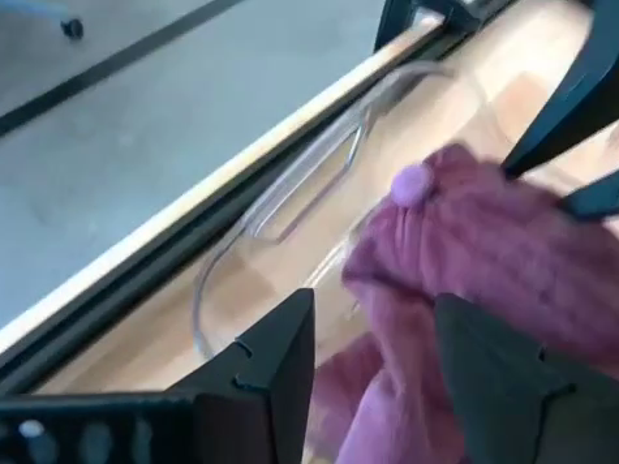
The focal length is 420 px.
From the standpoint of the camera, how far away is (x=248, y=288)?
0.840 ft

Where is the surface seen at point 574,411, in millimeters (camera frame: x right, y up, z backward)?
(35, -24, -53)

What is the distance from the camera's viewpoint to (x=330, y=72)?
1.45 metres

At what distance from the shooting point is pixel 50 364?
0.760 feet

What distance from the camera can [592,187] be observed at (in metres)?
0.13

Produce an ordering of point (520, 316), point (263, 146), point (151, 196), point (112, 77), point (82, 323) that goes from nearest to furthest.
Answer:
point (520, 316), point (82, 323), point (263, 146), point (151, 196), point (112, 77)

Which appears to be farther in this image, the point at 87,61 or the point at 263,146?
the point at 87,61

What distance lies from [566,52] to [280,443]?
1.350ft

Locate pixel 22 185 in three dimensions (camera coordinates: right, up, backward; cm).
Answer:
(-80.3, 13.0, -124.4)

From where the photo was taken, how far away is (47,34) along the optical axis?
59.50 inches

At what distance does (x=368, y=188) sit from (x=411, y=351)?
166 mm

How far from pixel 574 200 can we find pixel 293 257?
0.537 ft

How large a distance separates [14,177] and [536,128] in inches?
56.78

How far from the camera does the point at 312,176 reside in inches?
11.51

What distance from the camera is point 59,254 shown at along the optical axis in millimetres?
1144

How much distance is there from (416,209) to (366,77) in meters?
0.21

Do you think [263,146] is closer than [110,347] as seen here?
No

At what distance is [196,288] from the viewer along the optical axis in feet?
0.84

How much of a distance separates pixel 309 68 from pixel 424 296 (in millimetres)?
1442

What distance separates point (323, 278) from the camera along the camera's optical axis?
0.26m

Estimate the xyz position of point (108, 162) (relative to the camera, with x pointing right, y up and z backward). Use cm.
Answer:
(-58.4, 20.4, -128.0)

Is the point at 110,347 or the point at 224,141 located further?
the point at 224,141

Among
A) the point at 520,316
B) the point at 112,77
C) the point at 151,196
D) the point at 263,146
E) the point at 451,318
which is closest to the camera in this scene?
the point at 451,318
